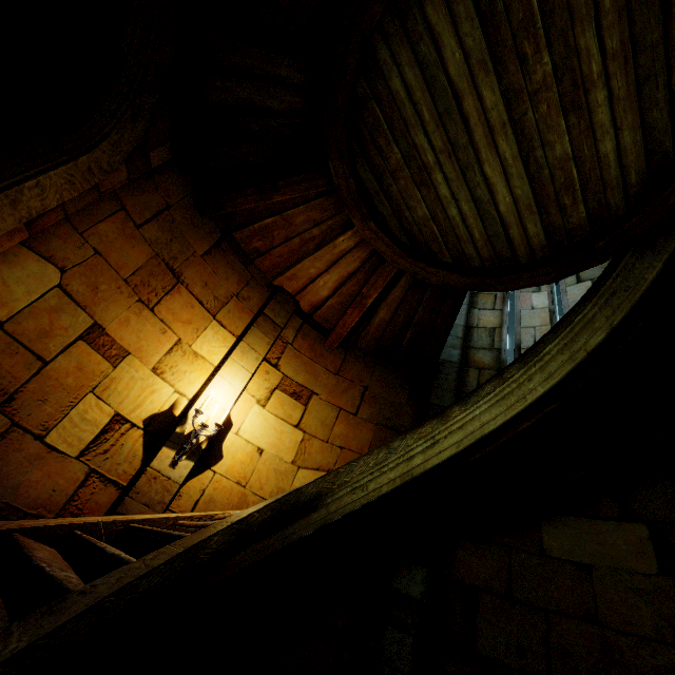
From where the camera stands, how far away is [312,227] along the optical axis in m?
5.36

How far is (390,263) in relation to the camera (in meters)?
4.83

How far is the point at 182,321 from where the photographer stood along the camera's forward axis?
5082 mm

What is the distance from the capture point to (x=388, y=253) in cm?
468

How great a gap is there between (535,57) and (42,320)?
5.49 m

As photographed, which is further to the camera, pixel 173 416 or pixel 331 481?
pixel 173 416

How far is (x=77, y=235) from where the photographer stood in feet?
12.8

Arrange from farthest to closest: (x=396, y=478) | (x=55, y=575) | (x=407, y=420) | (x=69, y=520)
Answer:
(x=407, y=420) > (x=69, y=520) > (x=396, y=478) > (x=55, y=575)

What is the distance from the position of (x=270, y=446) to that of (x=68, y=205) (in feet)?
13.3

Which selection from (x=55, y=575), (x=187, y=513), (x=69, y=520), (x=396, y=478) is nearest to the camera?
(x=55, y=575)

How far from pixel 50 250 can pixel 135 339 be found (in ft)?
4.41

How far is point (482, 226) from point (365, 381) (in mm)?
3530

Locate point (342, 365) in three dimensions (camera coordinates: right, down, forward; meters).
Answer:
(0.09, 0.55, 6.68)

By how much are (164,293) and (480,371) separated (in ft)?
19.2

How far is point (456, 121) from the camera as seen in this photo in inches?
139

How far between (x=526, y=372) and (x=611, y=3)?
10.1 ft

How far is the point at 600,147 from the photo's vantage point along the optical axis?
10.7 feet

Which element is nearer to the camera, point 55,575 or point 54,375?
point 55,575

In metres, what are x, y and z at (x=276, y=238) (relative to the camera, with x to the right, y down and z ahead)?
(-1.04, -1.69, 5.78)

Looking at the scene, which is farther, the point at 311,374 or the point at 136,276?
the point at 311,374

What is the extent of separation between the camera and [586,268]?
12.8 feet

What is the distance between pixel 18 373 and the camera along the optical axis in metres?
3.48

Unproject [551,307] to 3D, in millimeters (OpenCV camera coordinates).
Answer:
(4605, -648, 7277)
